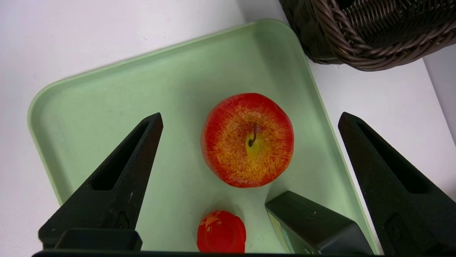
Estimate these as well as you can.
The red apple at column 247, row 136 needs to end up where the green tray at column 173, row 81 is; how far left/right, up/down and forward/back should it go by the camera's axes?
left by 7.0cm, up by 5.3cm, forward by 5.4cm
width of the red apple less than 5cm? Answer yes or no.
no
